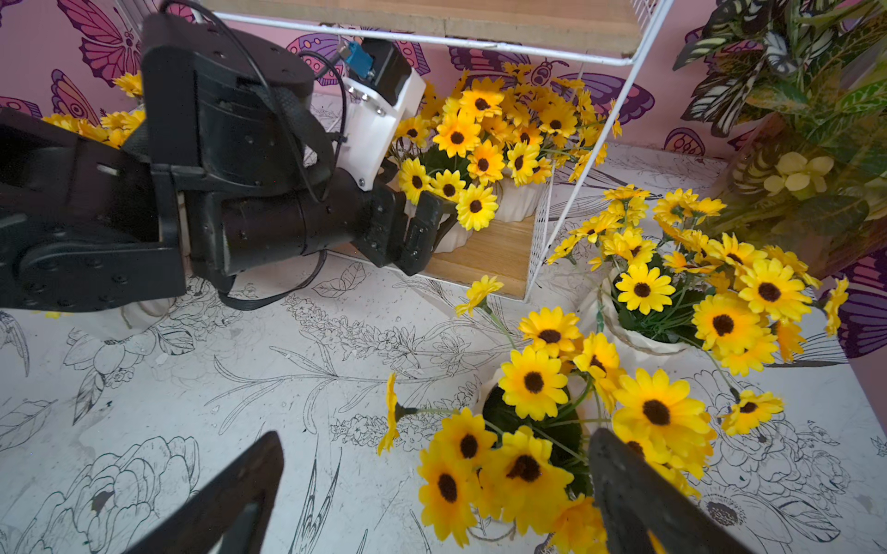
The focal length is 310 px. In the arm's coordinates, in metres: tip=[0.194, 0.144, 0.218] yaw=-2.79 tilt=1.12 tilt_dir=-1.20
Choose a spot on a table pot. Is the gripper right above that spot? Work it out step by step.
Table pot: at (532, 384)
Where the gripper would land: (440, 476)
Gap right in the image ~ 0.056 m
Gap up in the image ~ 0.048 m
Image right, in the arm's axes = (cos(yaw), sin(yaw)) = (cos(-2.79), sin(-2.79)) = (-0.939, -0.344)
Image up, in the arm's axes = (-sin(yaw), cos(yaw)) = (0.344, -0.939)
Move = gap right * image right + gap up * image up = 0.056 * (-0.939, -0.344) + 0.048 * (0.344, -0.939) = (-0.036, -0.064) m
Target = tip + move = (0.194, 0.144) + (-0.036, -0.064) = (0.158, 0.080) m
Distance to move = sqrt((-0.036)**2 + (-0.064)**2) = 0.073 m
Lined up (within 0.02 m)? 0.073 >= 0.02, so no
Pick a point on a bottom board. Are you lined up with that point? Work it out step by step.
Bottom board: at (489, 249)
Where the gripper would land: (440, 476)
Gap right in the image ~ 0.062 m
Gap up in the image ~ 0.253 m
Image right, in the arm's axes = (cos(yaw), sin(yaw)) = (cos(-2.79), sin(-2.79)) = (-0.939, -0.344)
Image up, in the arm's axes = (-sin(yaw), cos(yaw)) = (0.344, -0.939)
Move = gap right * image right + gap up * image up = 0.062 * (-0.939, -0.344) + 0.253 * (0.344, -0.939) = (0.029, -0.259) m
Target = tip + move = (0.194, 0.144) + (0.029, -0.259) = (0.223, -0.115) m
Distance to move = sqrt(0.029**2 + (-0.259)**2) = 0.261 m
Lined up (within 0.02 m)? 0.261 >= 0.02, so no
